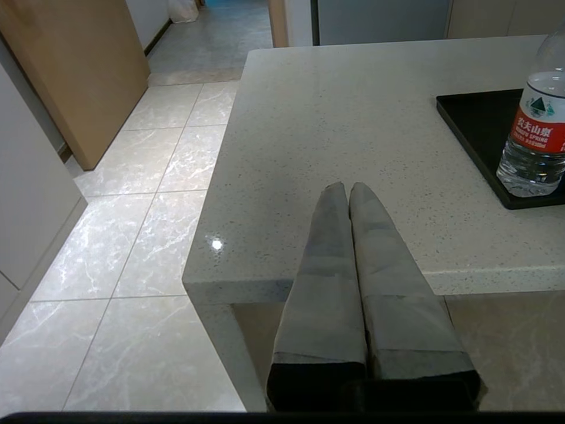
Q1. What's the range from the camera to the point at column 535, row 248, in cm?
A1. Around 37.5 centimetres.

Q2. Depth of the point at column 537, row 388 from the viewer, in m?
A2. Around 1.013 metres.

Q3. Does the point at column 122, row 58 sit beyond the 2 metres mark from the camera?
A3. Yep.

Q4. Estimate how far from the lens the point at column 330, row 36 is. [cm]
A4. Around 191.5 centimetres.

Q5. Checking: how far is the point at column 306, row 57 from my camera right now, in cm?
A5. Around 81.2 centimetres.

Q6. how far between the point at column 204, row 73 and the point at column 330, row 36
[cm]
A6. Around 142.1 centimetres.

